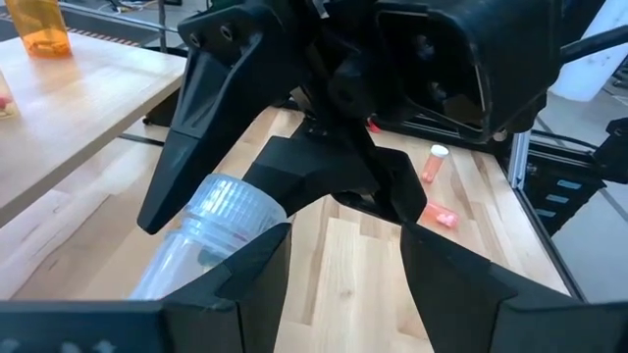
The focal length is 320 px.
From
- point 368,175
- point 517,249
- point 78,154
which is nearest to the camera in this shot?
point 368,175

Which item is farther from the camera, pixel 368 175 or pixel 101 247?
pixel 101 247

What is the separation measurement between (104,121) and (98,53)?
15.2cm

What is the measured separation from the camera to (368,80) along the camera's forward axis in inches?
4.34

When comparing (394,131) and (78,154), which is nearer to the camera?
(78,154)

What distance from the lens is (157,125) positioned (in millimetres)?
518

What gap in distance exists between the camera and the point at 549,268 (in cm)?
42.7

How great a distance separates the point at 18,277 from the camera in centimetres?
29.6

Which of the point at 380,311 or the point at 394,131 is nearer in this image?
the point at 380,311

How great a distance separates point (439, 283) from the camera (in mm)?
78

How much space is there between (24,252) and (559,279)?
2.043 ft

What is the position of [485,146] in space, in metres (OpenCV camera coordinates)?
(0.343, -0.067, 0.644)

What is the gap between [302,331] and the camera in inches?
11.97

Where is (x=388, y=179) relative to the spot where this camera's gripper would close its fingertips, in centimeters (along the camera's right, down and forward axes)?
(2.4, -1.9, 4.2)

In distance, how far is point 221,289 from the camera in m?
0.062

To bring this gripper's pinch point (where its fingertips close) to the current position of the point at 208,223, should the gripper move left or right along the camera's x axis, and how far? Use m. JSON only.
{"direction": "left", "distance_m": 0.046}

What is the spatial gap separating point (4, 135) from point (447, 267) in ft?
0.992

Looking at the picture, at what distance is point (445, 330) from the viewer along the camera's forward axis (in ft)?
0.247

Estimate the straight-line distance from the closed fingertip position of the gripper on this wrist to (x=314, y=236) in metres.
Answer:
0.294

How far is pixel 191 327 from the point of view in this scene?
1.63 inches

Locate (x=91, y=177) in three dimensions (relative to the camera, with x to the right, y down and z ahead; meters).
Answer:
(-0.291, -0.002, 0.407)

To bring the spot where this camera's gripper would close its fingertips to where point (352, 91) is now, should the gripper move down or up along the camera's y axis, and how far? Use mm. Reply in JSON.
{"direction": "up", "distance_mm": 51}

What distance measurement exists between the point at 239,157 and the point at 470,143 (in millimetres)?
455

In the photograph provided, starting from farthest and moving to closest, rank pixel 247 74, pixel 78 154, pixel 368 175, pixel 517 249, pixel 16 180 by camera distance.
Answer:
pixel 517 249 > pixel 78 154 > pixel 16 180 > pixel 368 175 > pixel 247 74

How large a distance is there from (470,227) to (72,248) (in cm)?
49.8

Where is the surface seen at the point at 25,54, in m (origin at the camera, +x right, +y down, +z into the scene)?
(-0.301, -0.129, 0.325)

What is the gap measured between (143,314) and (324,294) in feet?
1.062
